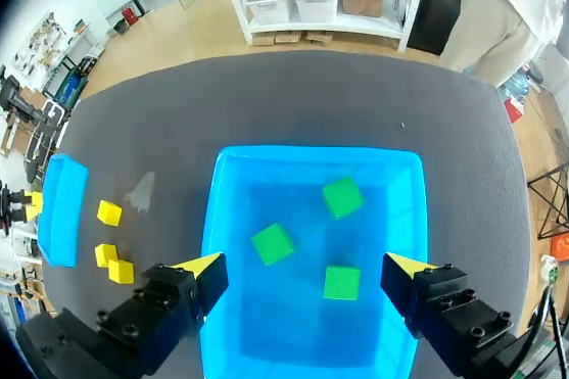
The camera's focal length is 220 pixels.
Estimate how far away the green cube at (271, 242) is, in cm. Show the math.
Real size ≈ 3.1 cm
Opposite edges: (264, 230), (281, 259)
Size in pixels = √((281 - 264)² + (259 - 230)²) = 34 px
Distance from the camera = focal length · real size / size in pixels = 220 · 3.1 / 34 = 20.1 cm
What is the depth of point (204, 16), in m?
1.60
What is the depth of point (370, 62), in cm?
27.9
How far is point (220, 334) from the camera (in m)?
0.15
